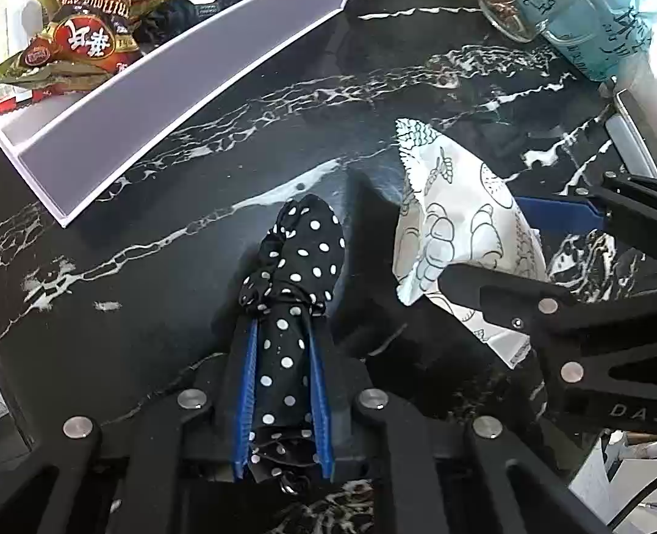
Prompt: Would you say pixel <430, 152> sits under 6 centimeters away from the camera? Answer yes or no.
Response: No

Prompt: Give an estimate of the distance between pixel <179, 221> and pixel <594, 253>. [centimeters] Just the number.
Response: 29.9

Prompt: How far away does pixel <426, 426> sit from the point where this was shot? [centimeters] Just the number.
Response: 7.3

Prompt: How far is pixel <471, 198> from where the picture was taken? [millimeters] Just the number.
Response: 130

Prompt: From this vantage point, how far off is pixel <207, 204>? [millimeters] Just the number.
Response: 176

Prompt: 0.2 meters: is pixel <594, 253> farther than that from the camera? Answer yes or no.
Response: Yes

